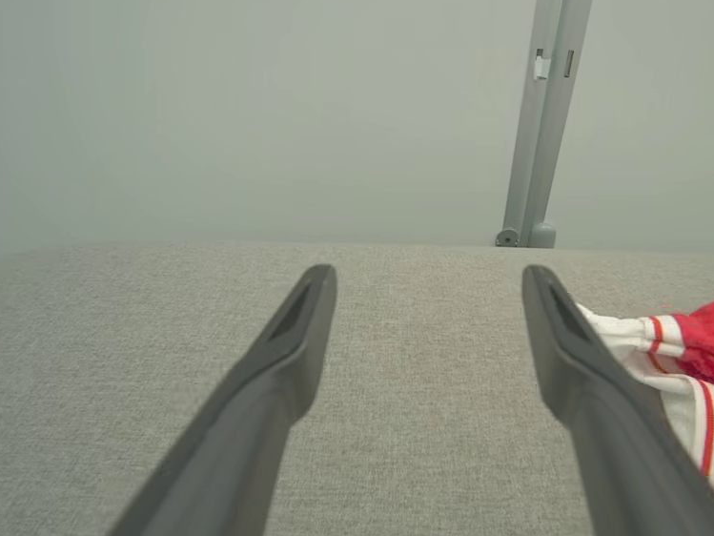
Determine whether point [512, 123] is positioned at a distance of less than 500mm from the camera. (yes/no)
no
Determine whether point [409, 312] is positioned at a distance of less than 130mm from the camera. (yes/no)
no
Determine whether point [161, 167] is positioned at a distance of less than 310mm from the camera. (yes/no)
no
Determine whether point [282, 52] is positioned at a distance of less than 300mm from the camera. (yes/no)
no
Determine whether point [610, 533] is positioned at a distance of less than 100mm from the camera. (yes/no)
yes
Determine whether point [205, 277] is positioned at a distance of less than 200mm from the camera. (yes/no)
no
